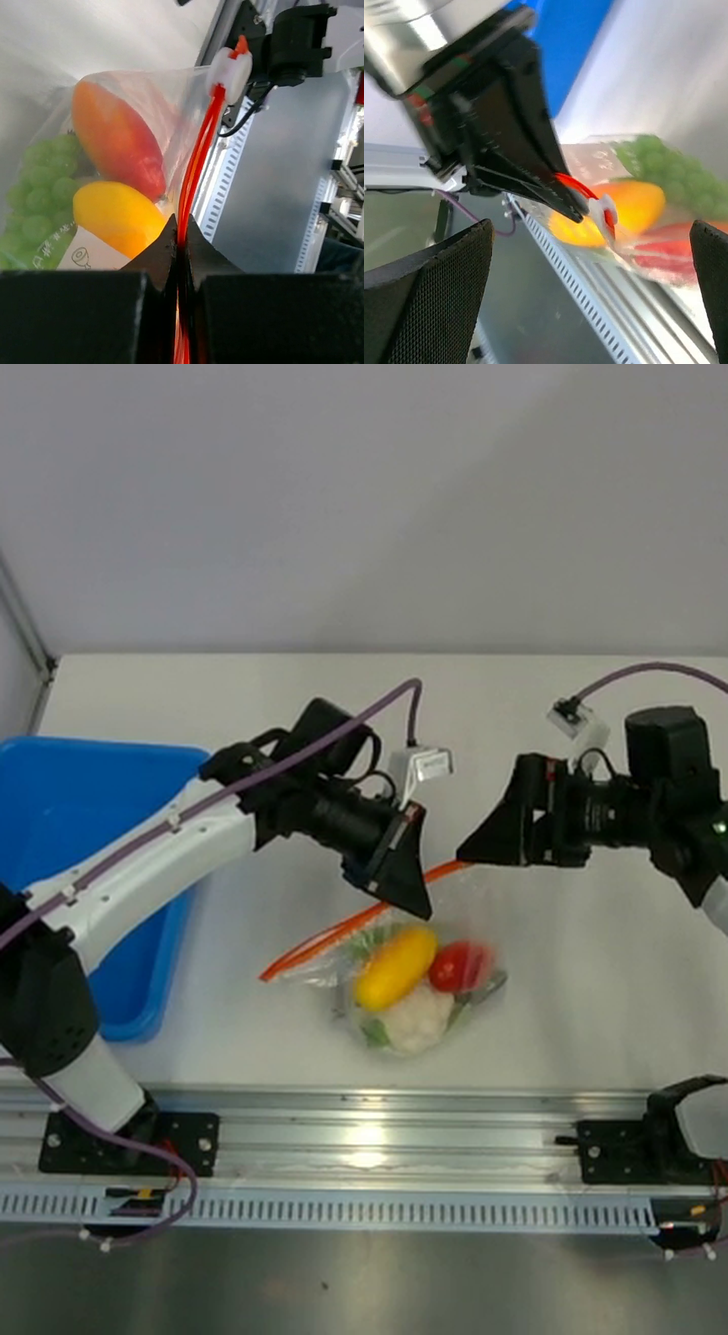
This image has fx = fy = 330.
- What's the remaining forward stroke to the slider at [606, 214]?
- Approximately 45 millimeters.
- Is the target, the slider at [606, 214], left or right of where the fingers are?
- Right.
